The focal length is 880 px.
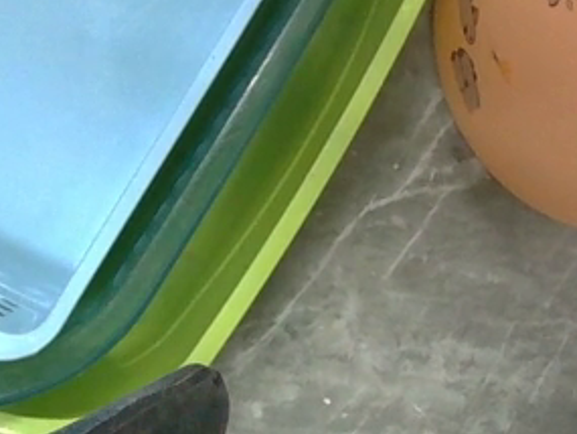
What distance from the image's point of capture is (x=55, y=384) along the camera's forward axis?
33.0 centimetres

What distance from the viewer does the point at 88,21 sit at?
0.41 meters

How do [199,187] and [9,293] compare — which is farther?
[9,293]

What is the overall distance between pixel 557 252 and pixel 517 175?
0.231 feet

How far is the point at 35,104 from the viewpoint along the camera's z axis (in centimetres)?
40.3

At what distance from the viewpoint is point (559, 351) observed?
0.46 m

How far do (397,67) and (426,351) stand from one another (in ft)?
0.49

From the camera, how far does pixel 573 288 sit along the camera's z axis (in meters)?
0.47

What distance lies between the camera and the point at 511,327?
461mm

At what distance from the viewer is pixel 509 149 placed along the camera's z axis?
40.7cm

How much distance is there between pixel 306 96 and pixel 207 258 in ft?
0.29

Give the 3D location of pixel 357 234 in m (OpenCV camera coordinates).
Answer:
(0.036, 0.009, 0.454)

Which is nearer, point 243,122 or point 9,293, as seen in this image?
point 243,122

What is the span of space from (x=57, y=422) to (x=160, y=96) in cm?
14.7

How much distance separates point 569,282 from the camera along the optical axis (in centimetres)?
47.0

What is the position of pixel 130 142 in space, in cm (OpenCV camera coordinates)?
(-6.5, -3.1, 40.6)

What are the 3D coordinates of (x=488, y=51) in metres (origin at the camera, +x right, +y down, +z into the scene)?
(0.088, -0.073, 0.380)

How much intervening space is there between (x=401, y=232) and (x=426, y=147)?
4.8 centimetres

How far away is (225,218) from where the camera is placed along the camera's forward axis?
0.42 meters

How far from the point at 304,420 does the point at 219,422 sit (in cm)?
29.2
